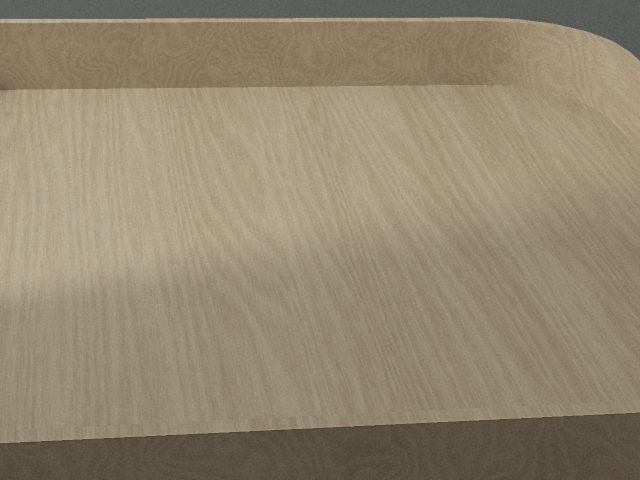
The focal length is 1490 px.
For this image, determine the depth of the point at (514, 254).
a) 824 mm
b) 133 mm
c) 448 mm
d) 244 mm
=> c
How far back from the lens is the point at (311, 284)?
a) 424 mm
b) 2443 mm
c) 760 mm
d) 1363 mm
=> a
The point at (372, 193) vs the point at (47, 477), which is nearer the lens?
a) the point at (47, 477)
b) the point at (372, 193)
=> a
